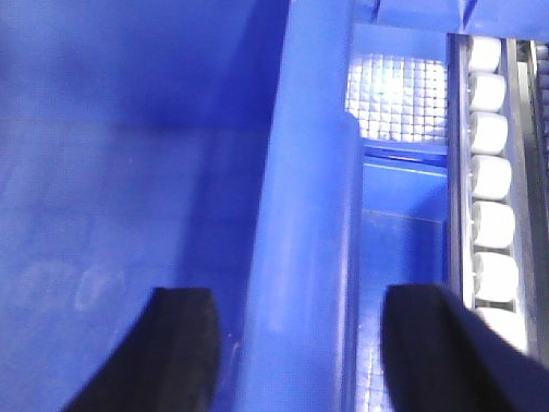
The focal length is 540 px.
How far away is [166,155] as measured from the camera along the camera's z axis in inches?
13.05

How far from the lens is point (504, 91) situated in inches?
15.55

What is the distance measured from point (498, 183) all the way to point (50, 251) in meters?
0.285

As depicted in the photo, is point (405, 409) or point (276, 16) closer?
point (405, 409)

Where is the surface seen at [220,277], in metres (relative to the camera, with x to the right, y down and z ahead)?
(-0.033, 0.043, 0.333)

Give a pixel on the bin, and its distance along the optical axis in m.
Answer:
[108, 148], 0.324 m

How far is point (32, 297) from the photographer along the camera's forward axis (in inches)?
12.27

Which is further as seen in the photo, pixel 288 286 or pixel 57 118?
pixel 57 118

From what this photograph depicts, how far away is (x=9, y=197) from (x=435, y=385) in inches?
12.02

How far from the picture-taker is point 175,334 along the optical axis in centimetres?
9.3

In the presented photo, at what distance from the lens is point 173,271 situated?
0.328 meters

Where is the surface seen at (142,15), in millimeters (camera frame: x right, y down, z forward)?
(-61, -89, 249)

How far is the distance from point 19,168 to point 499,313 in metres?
0.302

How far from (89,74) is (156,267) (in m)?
0.120

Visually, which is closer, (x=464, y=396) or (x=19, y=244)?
(x=464, y=396)

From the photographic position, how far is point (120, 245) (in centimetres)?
32.1

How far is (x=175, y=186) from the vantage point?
1.099 ft

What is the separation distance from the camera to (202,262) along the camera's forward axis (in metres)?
0.330
